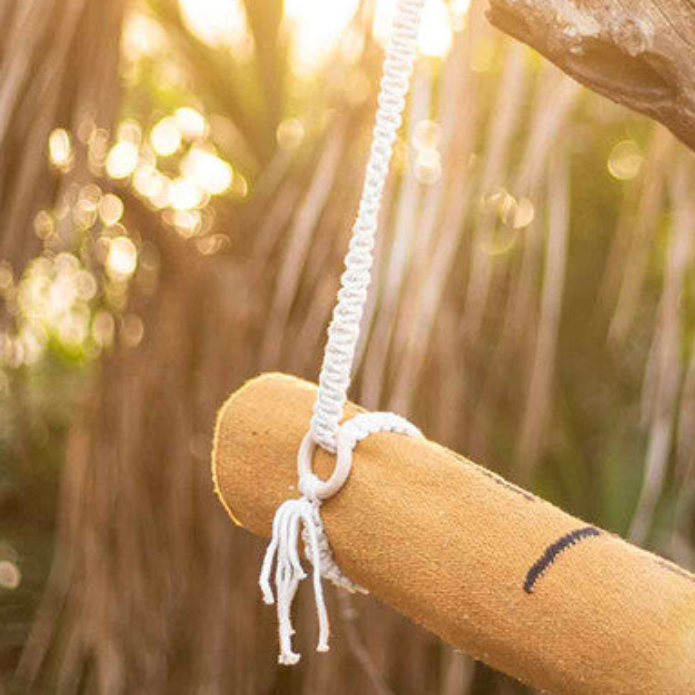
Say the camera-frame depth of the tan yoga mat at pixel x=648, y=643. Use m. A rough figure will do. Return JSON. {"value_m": 1.5}
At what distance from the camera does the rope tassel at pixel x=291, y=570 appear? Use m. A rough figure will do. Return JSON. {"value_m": 1.6}
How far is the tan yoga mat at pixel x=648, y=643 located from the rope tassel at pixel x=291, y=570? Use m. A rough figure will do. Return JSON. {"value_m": 0.3}
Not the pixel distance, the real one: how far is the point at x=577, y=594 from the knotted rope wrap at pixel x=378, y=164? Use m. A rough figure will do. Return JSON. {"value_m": 0.3}
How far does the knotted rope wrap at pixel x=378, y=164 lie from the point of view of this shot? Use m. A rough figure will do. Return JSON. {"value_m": 1.6}
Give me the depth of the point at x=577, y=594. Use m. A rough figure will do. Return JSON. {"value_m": 1.5}
